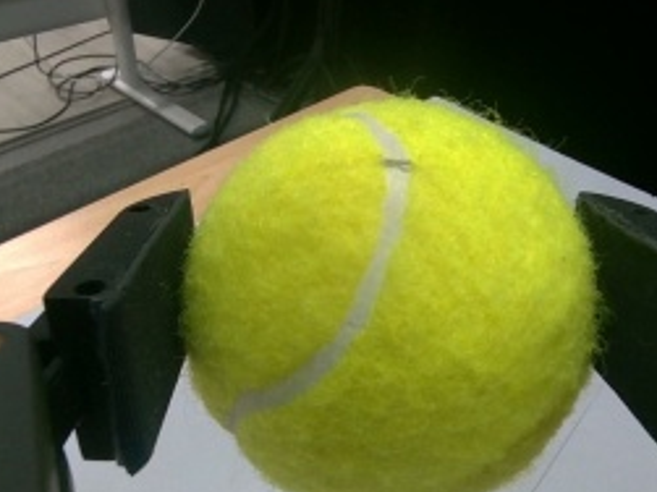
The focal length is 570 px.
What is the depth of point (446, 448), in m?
0.082
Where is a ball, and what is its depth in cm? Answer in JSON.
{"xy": [388, 276], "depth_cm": 7.7}
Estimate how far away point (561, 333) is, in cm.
8.4
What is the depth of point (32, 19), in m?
1.620
